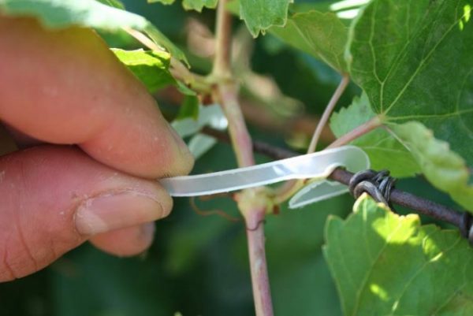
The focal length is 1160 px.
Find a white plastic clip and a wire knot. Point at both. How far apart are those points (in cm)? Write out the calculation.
White plastic clip: at (277, 174), depth ≈ 21.8 cm
Wire knot: at (373, 185), depth ≈ 20.5 cm
Offset in the image plane ≈ 1.6 cm
Depth offset = 21.8 - 20.5 = 1.3 cm
Distance = sqrt(offset in the image plane^2 + depth offset^2) = sqrt(1.6^2 + 1.3^2) = 2.1 cm
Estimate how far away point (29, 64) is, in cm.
18.9
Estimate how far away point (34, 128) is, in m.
0.20
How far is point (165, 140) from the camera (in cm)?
21.8
